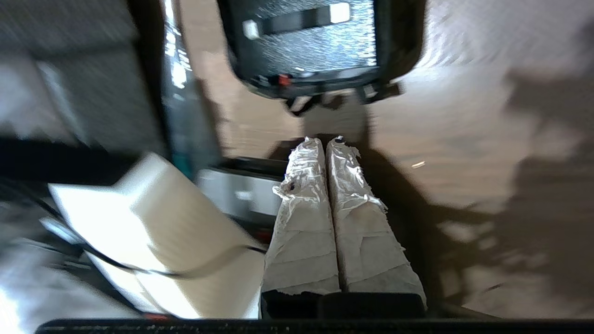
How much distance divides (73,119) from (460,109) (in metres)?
0.822

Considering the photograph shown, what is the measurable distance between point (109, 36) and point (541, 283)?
3.496 ft

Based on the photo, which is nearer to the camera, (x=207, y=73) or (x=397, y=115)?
(x=397, y=115)

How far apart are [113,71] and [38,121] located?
0.663 ft

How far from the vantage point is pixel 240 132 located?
2.775 ft

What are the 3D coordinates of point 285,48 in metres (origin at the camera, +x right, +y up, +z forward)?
(-0.021, 0.205, 0.517)

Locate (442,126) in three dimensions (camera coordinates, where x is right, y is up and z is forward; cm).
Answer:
(27.6, 7.8, 57.2)

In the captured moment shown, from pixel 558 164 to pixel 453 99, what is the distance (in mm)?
202

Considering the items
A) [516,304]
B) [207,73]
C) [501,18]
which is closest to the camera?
[501,18]

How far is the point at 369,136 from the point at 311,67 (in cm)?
22.2

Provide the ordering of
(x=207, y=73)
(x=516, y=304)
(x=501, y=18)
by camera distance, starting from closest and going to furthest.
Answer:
(x=501, y=18) → (x=516, y=304) → (x=207, y=73)

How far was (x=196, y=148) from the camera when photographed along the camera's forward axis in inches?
34.87

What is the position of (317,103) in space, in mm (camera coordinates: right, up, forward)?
(45, 147, 690)

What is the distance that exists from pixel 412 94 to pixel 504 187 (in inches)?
9.48

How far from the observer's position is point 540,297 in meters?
0.590

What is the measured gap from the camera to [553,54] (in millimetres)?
456

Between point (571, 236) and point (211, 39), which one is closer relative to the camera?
point (571, 236)

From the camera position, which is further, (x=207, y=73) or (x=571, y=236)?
(x=207, y=73)

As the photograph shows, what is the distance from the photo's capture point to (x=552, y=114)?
1.577 ft

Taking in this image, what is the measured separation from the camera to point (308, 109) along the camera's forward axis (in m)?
0.706

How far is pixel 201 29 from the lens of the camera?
30.81 inches

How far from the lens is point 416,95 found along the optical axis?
1.891 feet

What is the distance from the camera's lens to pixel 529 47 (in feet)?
1.533
